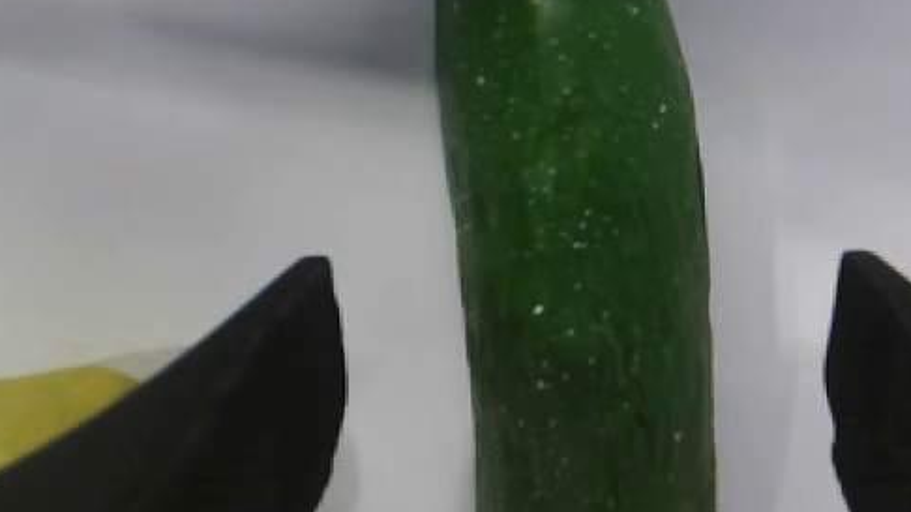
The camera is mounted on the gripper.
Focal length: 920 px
If objects are stored in an array ordered by image column, with index 0 at the left, which gets the last index: the cucumber seen at (565, 100) or the lemon seen at (40, 406)? the cucumber
Which direction of camera yaw, left or right, would take the lemon seen at (40, 406) farther from the middle of the image? right
If this photo were flipped upside down, would the lemon seen at (40, 406) appear above the cucumber seen at (565, 100)? yes
